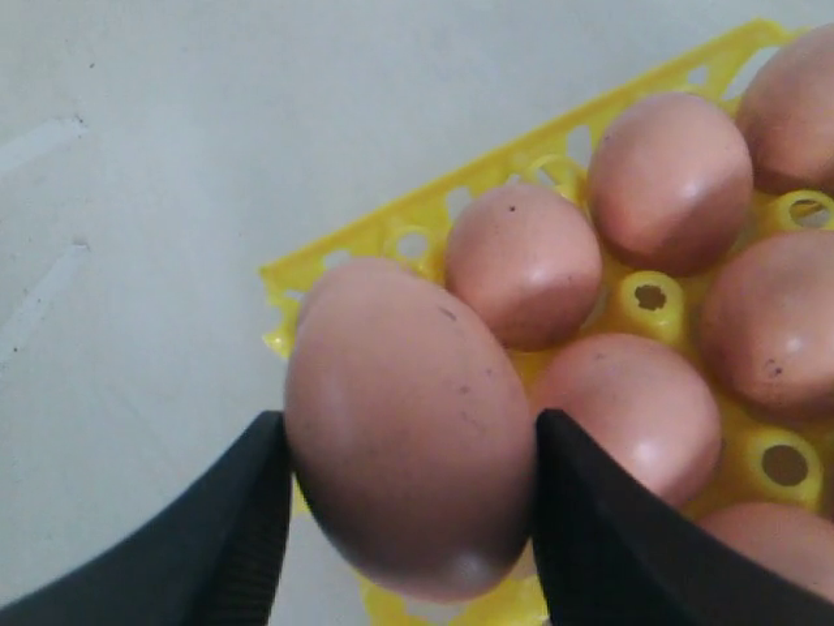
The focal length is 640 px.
1. How far should the hand move laterally to line up with the egg at (670, 170)?
Approximately 6.5 centimeters to the right.
2. Forward distance along the approach axis, fingertips to the egg at (670, 170)?
That'd be 6.0 centimeters.
3. To aim at the egg at (670, 170), must I shift up or down in what my camera sees?
Up, in the camera frame.
